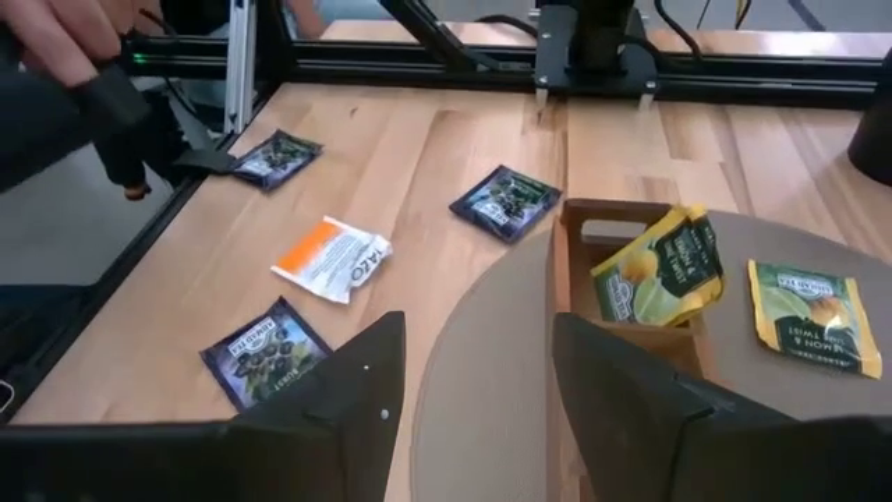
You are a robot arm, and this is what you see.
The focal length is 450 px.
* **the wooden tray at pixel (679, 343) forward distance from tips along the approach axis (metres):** 0.118
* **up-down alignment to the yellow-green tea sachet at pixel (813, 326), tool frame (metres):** down by 0.088
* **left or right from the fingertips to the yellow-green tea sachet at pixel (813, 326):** right
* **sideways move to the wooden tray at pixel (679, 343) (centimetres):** right by 12.0
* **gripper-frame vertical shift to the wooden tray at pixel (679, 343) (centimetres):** down by 7.8
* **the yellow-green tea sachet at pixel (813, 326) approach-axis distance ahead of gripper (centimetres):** 15.5
